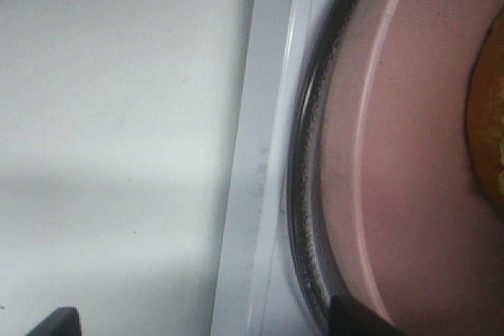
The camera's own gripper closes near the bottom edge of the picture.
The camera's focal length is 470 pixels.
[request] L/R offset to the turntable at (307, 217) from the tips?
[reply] right: 4.3 centimetres
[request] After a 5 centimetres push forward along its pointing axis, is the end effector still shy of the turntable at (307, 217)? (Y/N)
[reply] Y
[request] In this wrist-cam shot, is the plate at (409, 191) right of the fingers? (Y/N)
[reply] Y
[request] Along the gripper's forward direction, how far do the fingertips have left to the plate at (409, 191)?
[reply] about 9.2 centimetres
